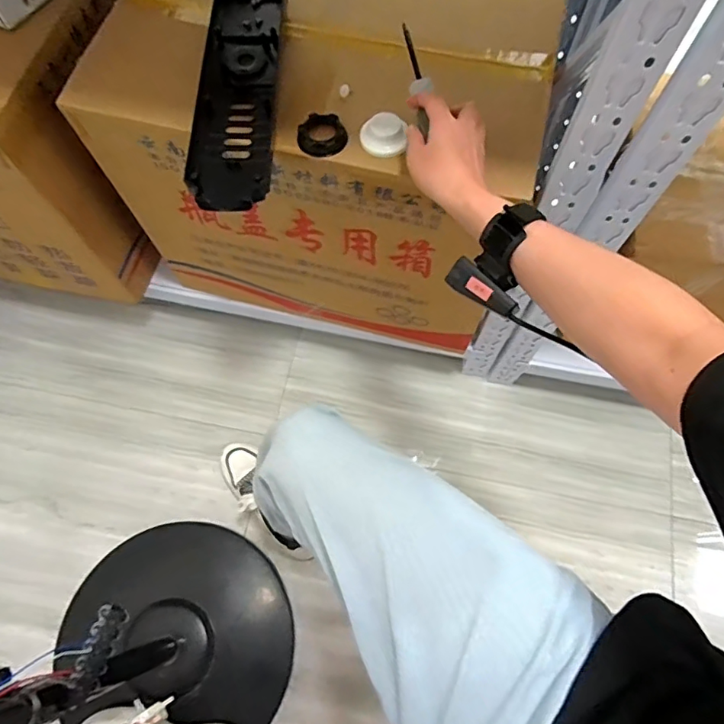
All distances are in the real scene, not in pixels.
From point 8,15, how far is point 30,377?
2.463 feet

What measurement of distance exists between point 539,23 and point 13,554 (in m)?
1.264

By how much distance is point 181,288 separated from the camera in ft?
3.574

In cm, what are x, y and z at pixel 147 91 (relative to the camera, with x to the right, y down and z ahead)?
(-27.7, -35.0, 67.3)

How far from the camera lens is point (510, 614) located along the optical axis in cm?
45.3

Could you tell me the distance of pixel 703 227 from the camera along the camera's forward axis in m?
0.717

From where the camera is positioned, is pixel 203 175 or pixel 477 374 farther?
pixel 477 374

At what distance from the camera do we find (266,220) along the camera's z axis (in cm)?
76.1

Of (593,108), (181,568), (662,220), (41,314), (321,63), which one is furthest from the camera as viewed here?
(41,314)

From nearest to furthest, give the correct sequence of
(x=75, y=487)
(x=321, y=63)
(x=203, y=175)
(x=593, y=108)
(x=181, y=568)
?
(x=593, y=108) < (x=203, y=175) < (x=321, y=63) < (x=181, y=568) < (x=75, y=487)

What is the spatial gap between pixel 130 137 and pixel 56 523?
2.554ft

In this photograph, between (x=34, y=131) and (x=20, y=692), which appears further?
(x=34, y=131)

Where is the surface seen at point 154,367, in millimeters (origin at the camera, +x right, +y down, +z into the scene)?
(-459, 11, 1158)

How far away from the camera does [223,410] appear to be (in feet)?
3.643

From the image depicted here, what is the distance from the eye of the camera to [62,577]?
0.999 m

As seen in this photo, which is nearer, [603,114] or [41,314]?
[603,114]

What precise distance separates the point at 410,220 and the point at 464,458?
59.2cm

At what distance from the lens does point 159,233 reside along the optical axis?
880 millimetres

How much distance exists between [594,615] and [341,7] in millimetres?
783

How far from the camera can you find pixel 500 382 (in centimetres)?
110.4

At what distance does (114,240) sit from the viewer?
3.001ft

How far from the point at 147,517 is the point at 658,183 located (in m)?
1.006

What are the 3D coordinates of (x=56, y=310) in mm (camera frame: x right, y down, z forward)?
(-710, -119, 1219)
